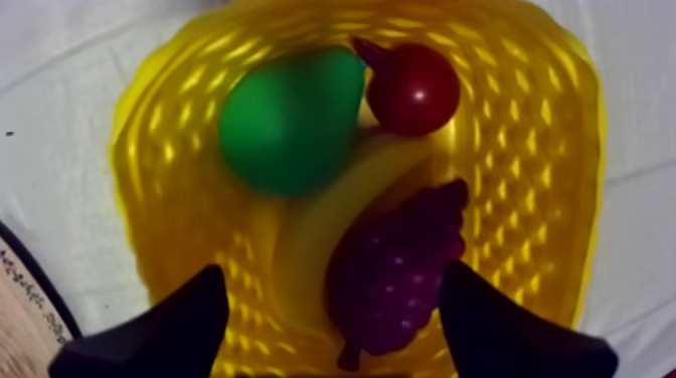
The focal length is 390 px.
Operator: Width across the small red fruit near (413, 86), please. Give it in inches.
Robot: approximately 1.7in
Operator: How far is the small red fruit near (413, 86) from me, looking through this camera, in inches?
Robot: approximately 6.8in
Operator: Between the basket near (524, 132) and the banana near (388, 155), what's the distance, in inches?
Robot: approximately 2.8in
